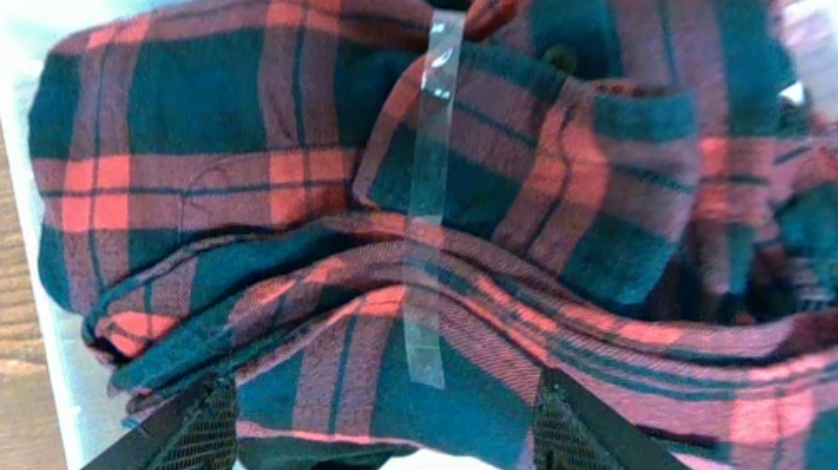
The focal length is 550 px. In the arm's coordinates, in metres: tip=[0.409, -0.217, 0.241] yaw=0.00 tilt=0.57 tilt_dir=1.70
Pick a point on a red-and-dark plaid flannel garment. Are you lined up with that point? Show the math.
Red-and-dark plaid flannel garment: at (663, 203)
Going straight down, the gripper lands at: (388, 338)
Error right in the picture: about 0.082 m
Error up in the picture: about 0.042 m
Picture right, in the arm's axes = (cos(yaw), sin(yaw)) = (cos(0.00), sin(0.00)) = (1.000, 0.000)
Picture up, in the arm's axes = (-sin(yaw), cos(yaw)) = (0.000, 1.000)
Move = error right * picture right + error up * picture up = 0.082 * (1.000, 0.000) + 0.042 * (0.000, 1.000) = (0.082, 0.042) m
New position = tip + move = (0.409, -0.217) + (0.082, 0.042) = (0.491, -0.175) m
Distance to move = sqrt(0.082^2 + 0.042^2) = 0.092 m
Lined up (within 0.02 m)? 0.092 >= 0.02, so no
